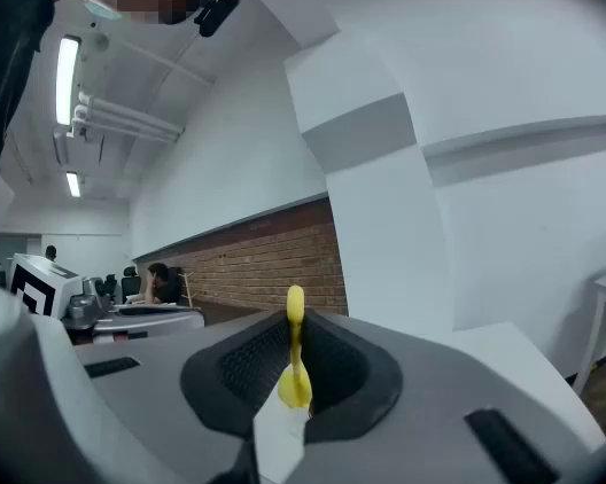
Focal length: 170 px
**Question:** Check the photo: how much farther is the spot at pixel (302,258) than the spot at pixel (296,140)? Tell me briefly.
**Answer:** Roughly 0.179 m.

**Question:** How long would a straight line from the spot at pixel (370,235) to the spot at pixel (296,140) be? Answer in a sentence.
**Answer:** The distance is about 0.618 m.

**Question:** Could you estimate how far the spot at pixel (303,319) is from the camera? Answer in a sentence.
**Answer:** It's about 0.106 m away.

